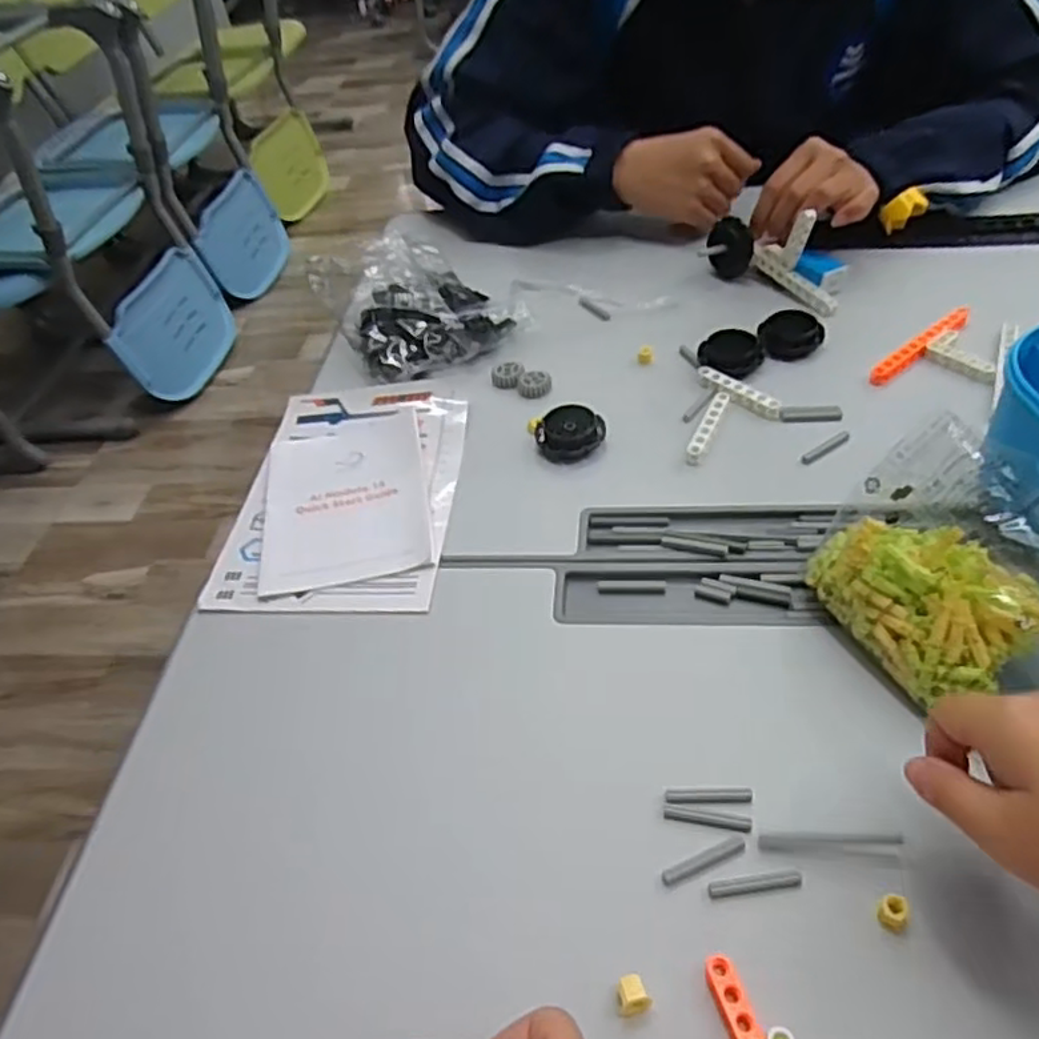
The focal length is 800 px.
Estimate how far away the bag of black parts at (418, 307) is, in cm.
66.5
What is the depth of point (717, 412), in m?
0.551
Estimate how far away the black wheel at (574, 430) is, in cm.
56.2
